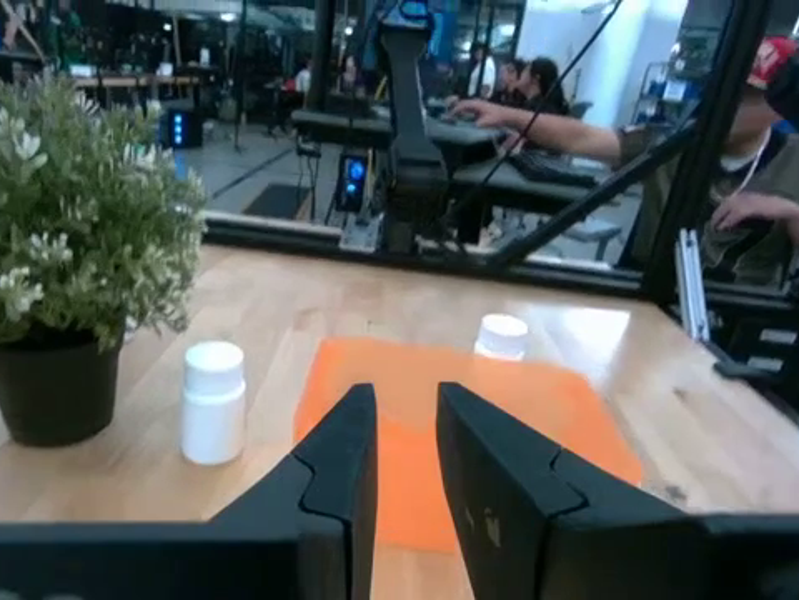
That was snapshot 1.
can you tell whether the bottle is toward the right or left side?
left
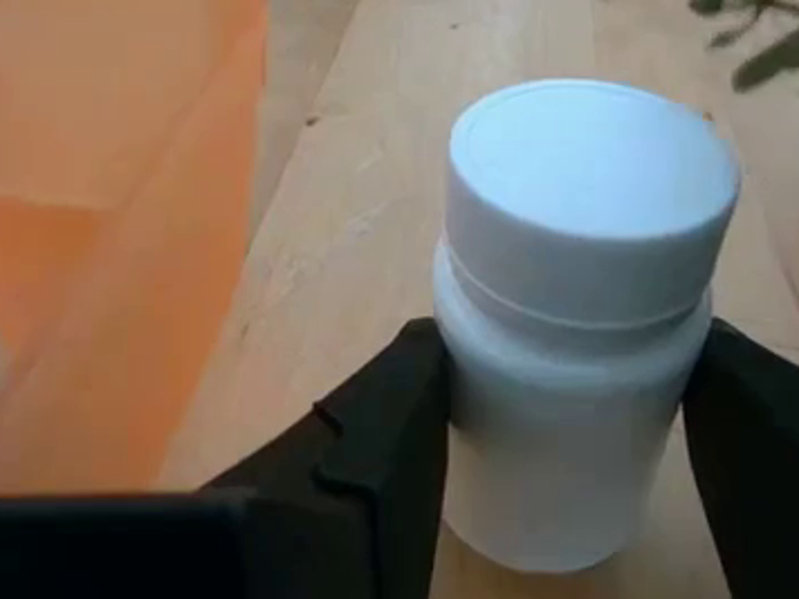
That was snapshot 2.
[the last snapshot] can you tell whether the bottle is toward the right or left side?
right
